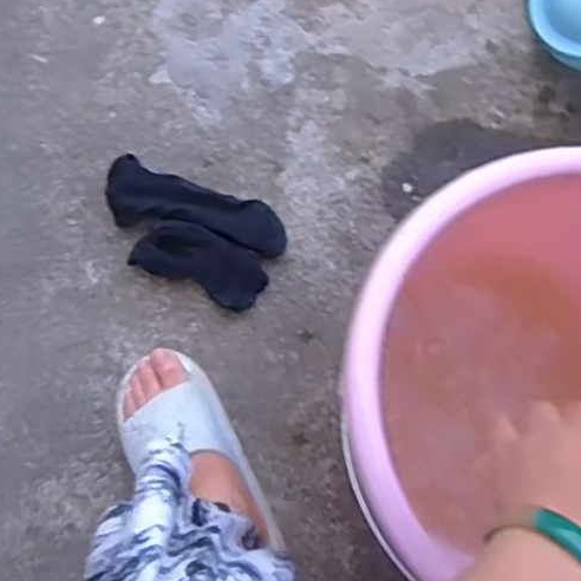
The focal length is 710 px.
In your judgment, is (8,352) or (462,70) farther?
(462,70)

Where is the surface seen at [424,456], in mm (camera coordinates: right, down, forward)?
(108, 135, 636)

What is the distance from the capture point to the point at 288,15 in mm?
814

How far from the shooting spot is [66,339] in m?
0.745

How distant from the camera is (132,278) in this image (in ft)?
2.478

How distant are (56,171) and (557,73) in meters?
0.578

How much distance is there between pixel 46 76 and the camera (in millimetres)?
779

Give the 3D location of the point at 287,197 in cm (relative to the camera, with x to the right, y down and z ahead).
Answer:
(-0.4, -10.3, 78.7)

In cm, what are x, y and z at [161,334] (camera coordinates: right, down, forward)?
(-13.7, 4.6, 75.2)

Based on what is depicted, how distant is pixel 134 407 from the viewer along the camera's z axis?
0.714 metres

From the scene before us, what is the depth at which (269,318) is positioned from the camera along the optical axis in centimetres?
76.5

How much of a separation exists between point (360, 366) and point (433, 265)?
236mm

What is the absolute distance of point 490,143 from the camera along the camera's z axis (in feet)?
2.665

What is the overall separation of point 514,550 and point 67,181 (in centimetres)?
60.3

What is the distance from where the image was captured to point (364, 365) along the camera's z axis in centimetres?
47.0

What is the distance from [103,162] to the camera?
0.779 metres

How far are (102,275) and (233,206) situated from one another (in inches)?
6.31

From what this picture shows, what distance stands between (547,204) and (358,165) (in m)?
0.220

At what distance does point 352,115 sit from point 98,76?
29.6 centimetres
